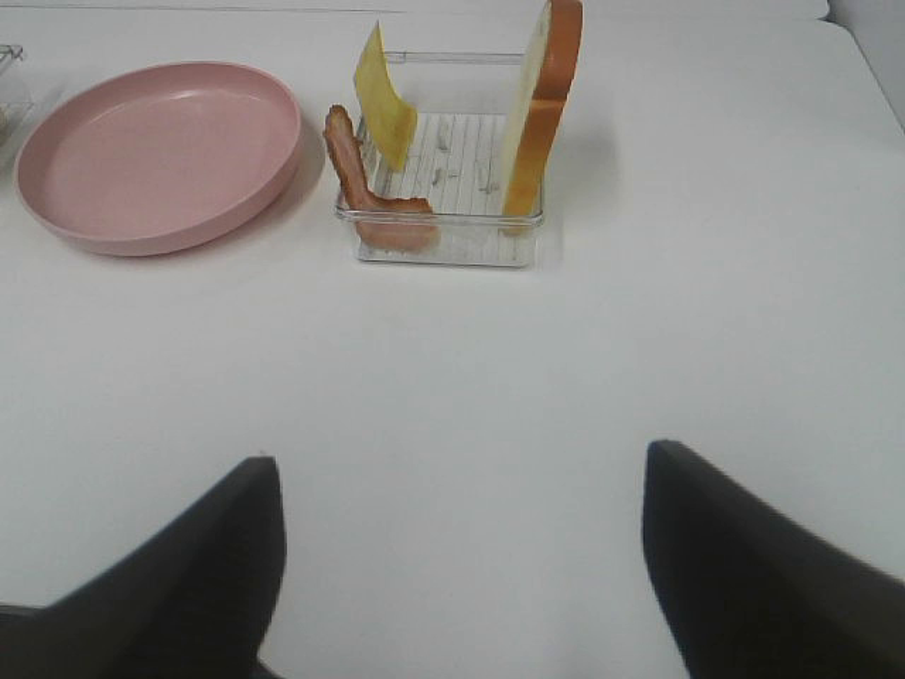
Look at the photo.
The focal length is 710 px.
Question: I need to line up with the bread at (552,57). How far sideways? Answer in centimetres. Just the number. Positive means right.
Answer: 6.2

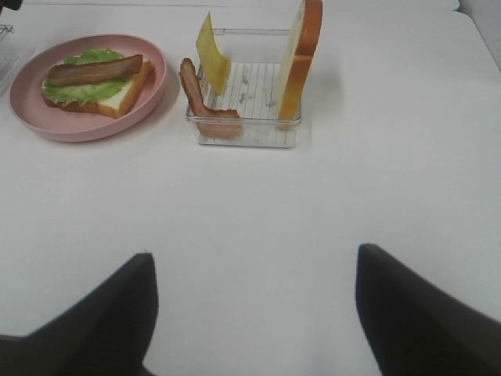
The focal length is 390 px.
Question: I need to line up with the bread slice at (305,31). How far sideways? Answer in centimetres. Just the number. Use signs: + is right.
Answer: 6.2

